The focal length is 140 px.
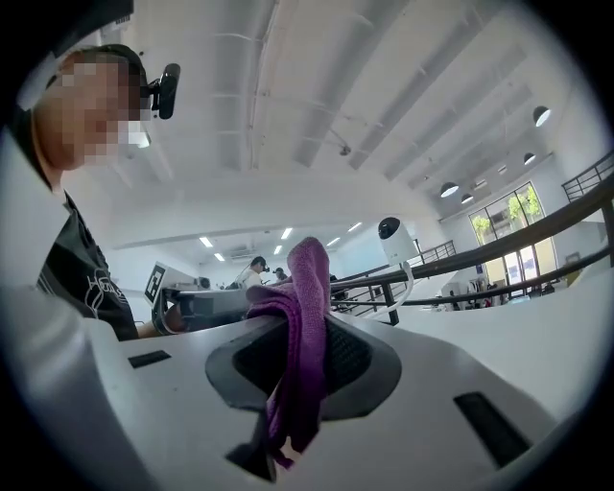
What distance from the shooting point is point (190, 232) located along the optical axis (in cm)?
210.7

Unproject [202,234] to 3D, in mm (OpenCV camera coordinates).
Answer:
(-1804, -132, 2207)

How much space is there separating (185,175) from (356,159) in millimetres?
4206

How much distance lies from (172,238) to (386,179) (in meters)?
6.180

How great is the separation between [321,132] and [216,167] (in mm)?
2229

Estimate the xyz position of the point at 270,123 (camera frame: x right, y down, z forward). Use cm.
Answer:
(-64.0, -207.1, 207.1)

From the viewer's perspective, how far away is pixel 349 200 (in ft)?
11.986

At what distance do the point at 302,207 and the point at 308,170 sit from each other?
110.1 centimetres

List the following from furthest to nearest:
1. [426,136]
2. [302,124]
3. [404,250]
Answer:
[426,136] > [302,124] > [404,250]

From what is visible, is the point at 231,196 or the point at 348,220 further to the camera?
the point at 348,220

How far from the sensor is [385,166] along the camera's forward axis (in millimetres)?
4059

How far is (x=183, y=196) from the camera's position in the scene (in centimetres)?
219.2

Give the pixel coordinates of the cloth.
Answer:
(304, 332)

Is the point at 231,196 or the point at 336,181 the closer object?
the point at 231,196

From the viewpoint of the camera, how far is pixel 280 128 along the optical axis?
2257mm

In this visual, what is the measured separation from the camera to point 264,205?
2735 mm

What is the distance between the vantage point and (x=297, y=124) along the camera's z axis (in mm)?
2271

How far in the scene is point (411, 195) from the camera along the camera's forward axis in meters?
5.074
